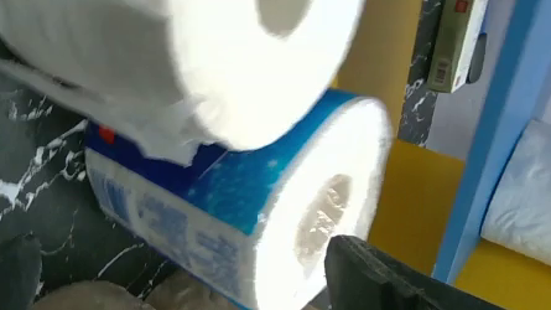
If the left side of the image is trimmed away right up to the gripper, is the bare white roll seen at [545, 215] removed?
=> No.
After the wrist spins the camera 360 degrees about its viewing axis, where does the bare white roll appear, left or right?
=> Right.
